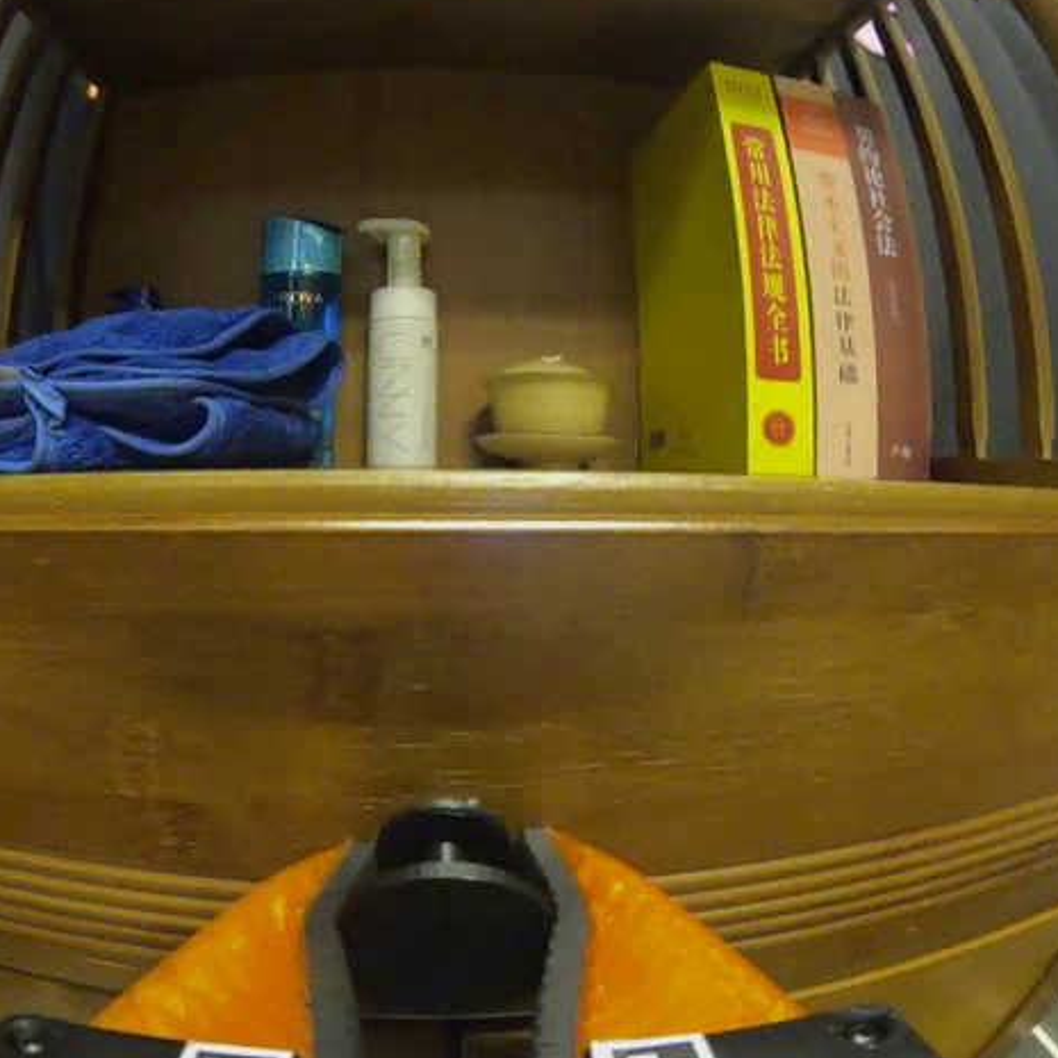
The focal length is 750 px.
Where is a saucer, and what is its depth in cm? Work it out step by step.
Pixel: (549, 447)
Endpoints: (483, 448), (606, 451)
Size in the image = √((606 − 483)² + (451 − 448)²) = 123 px
Physical size ≈ 7.6 cm
Distance = focal length × physical size / size in the image = 750 × 7.6 / 123 = 46.3 cm
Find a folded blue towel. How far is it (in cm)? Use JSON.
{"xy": [114, 394], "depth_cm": 24.1}
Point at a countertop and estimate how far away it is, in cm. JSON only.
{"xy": [433, 497], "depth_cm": 13.7}
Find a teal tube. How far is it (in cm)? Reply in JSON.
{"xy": [301, 276], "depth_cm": 43.4}
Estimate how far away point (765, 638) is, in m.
0.14
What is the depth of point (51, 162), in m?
0.41
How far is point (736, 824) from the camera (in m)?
0.15
